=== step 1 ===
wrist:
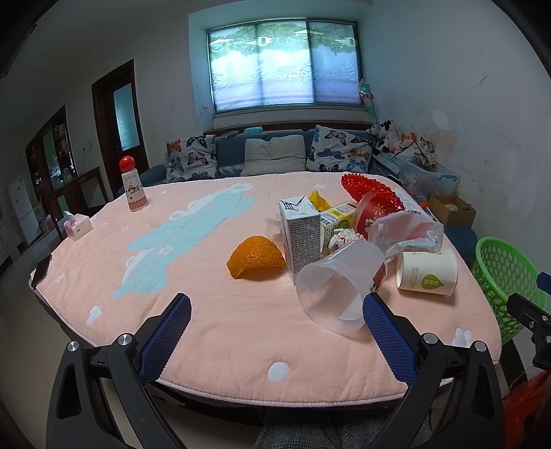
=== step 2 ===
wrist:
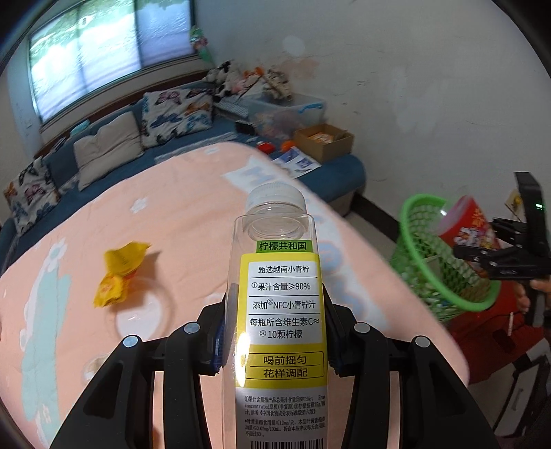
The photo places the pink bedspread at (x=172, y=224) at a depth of 0.32 m.
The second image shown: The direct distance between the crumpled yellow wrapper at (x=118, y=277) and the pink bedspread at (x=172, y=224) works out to 0.14 m.
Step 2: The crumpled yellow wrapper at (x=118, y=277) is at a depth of 0.20 m.
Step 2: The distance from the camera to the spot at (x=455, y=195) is 0.67 m.
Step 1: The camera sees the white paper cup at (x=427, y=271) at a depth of 0.22 m.
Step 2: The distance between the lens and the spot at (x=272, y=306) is 0.08 m.
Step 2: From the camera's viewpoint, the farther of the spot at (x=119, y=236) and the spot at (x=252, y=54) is the spot at (x=252, y=54).
